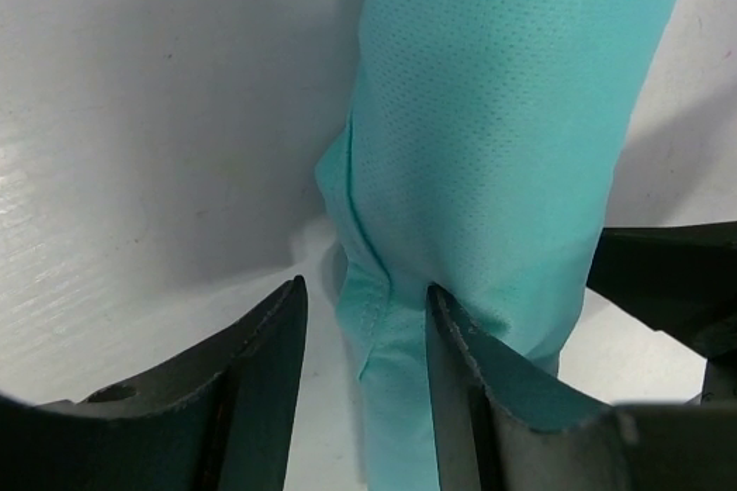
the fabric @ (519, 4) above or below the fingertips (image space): Above
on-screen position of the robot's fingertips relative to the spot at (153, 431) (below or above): Above
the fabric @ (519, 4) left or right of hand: Right
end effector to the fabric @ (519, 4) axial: 0.022 metres
